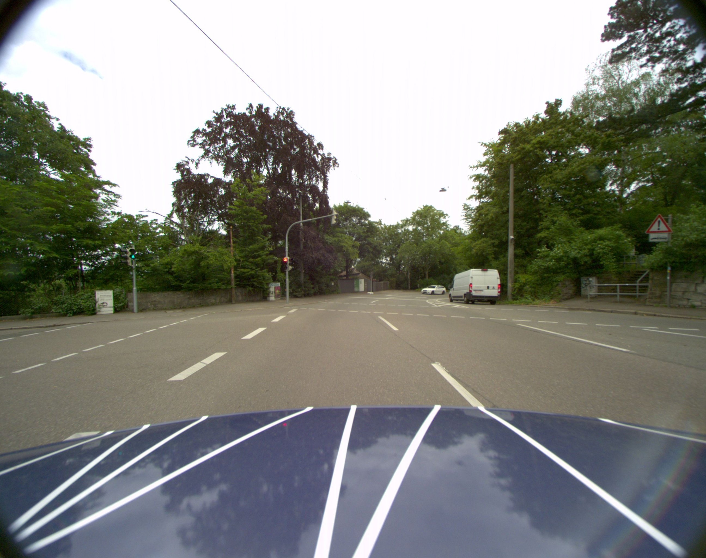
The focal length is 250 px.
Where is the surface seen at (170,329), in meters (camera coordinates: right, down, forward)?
(-6.83, 1.78, 9.20)

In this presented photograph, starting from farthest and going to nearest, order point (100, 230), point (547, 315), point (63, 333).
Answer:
point (100, 230) > point (547, 315) > point (63, 333)

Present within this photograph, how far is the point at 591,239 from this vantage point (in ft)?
45.6

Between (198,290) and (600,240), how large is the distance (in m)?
23.1

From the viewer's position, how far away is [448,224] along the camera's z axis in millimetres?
49360

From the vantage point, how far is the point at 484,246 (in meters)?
19.3

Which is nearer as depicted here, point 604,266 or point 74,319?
point 74,319

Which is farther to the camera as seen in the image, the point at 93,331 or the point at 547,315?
the point at 547,315

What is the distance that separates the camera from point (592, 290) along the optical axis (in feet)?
46.2

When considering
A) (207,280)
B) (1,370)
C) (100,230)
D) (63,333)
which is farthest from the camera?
(207,280)

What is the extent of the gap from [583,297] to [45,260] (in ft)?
89.1

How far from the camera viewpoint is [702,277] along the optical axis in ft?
29.1

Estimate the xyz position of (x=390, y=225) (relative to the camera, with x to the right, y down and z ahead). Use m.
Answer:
(8.21, -12.75, 56.32)

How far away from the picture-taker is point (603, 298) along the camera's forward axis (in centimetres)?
1391

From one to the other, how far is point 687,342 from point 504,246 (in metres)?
16.8

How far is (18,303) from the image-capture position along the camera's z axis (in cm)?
1335

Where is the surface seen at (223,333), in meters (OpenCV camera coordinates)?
(-4.39, 1.72, 8.29)

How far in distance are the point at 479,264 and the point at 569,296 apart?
1270 cm

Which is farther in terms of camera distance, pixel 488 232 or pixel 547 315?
pixel 488 232

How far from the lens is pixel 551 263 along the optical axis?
47.1ft

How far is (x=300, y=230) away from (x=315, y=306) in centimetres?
732

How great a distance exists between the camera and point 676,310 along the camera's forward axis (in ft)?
31.4

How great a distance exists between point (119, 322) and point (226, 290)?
5.78m
